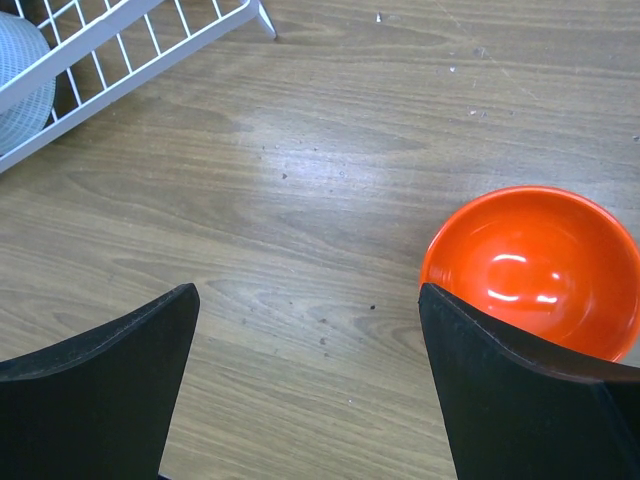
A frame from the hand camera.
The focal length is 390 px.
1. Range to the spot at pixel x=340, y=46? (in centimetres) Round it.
About 29 cm from the camera.
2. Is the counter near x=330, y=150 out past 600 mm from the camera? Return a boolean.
False
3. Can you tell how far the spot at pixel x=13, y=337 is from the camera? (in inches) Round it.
Its depth is about 15 in.
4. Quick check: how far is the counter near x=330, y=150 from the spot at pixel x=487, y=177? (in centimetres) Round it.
Somewhere around 11 cm.
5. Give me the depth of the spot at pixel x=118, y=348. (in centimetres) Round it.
9 cm or so.
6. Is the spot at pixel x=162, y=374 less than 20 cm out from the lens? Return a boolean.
True
